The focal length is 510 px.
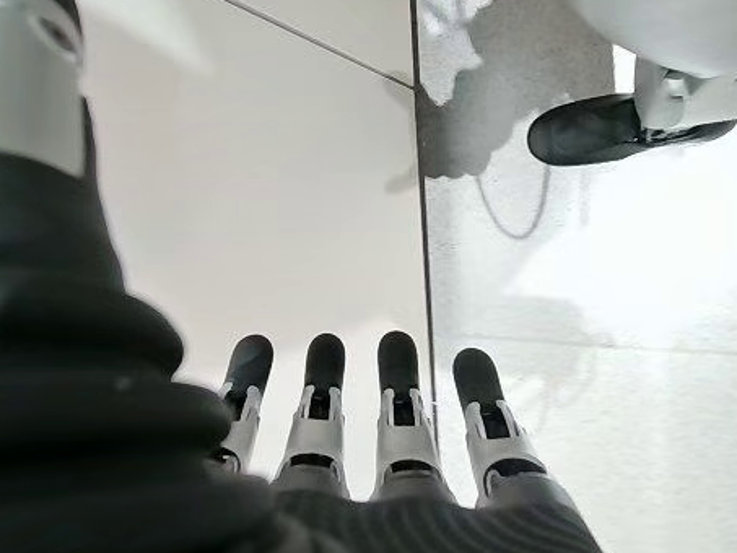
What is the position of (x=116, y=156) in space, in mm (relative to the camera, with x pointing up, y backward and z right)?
(47, -194, -98)

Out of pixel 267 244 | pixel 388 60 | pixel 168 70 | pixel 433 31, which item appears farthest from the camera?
pixel 433 31

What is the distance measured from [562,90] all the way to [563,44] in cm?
4.6

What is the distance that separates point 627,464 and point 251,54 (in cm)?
58.0

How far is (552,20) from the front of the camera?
1.776ft

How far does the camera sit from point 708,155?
1.693 feet

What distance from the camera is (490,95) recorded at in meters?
0.57

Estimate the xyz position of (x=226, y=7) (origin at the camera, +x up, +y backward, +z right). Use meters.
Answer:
(0.138, -0.253, -0.072)

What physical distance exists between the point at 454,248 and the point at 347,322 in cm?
27.2

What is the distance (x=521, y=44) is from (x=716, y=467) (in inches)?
19.39

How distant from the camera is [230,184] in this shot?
10.13 inches

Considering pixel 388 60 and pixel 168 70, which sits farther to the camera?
pixel 388 60

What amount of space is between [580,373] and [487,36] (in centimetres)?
39.3

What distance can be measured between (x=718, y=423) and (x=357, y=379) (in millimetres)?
408

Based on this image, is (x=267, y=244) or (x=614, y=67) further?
(x=614, y=67)

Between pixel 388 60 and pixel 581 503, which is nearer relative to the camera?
pixel 388 60

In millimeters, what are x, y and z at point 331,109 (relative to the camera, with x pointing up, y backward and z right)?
(121, -360, -27)

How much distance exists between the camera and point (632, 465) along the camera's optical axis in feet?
1.96

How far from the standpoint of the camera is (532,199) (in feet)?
1.90

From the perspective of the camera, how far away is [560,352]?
0.60m

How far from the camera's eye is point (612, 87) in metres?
0.53

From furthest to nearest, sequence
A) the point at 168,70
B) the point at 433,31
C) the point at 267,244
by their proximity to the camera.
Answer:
the point at 433,31 > the point at 267,244 > the point at 168,70

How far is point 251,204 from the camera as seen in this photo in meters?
0.27
